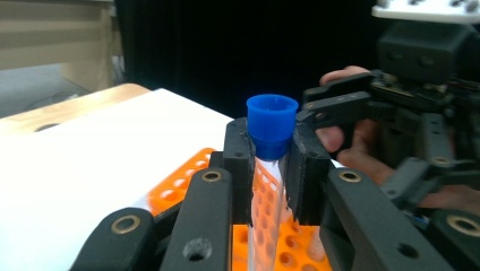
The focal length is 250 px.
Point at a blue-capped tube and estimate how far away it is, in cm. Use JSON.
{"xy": [267, 194], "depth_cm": 9.6}
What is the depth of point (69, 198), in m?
0.290
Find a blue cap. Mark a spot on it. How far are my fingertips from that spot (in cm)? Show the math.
Where the fingertips would meet: at (261, 139), depth ≈ 11.2 cm
Blue cap: at (267, 130), depth ≈ 8.9 cm
Ahead = object depth - fingertip depth = 8.9 - 11.2 = -2.3 cm
Right of the fingertips ≈ 0.0 cm
Down from the fingertips ≈ -0.4 cm
Distance = √(ahead² + right² + down²) = √((-2.3)² + 0.0² + (-0.4)²) = 2.3 cm
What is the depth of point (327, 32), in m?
0.931
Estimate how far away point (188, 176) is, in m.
0.295
